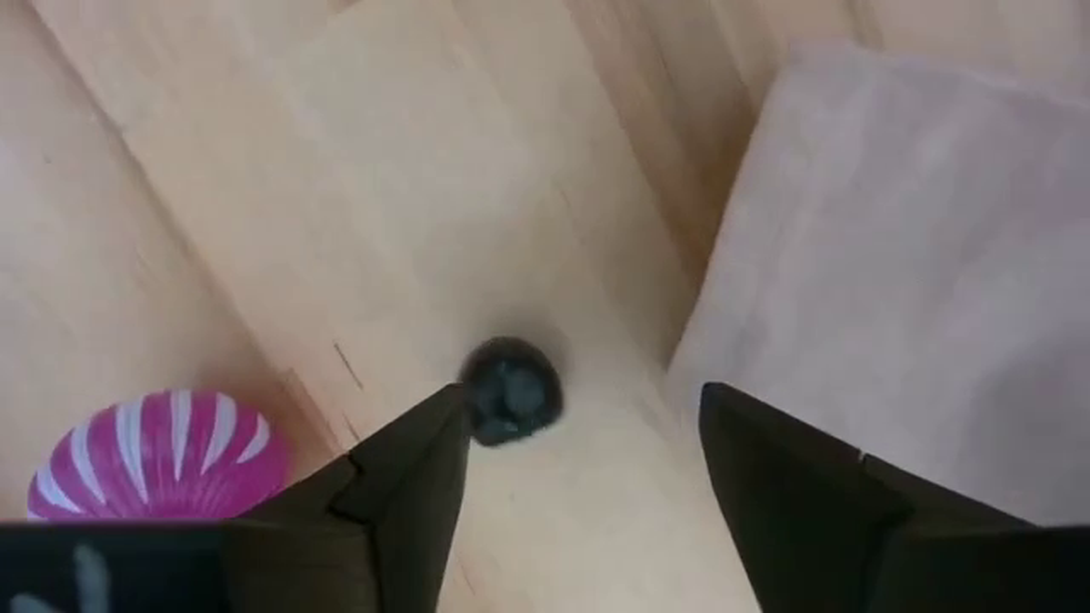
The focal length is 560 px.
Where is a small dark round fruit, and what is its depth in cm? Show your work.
Pixel: (508, 375)
Edges: (500, 338), (522, 436)
Span in pixels = sqrt((522 - 500)**2 + (436 - 338)**2) = 100 px
Physical span ~ 2.5 cm
Depth = focal length * physical span / span in pixels = 560 * 2.5 / 100 = 14.0 cm
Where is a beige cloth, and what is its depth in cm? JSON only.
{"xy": [891, 315], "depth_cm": 10.7}
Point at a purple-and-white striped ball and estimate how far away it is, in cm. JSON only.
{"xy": [176, 457], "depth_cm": 12.7}
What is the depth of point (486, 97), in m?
0.12
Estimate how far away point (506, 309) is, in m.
0.14
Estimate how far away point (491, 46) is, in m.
0.12
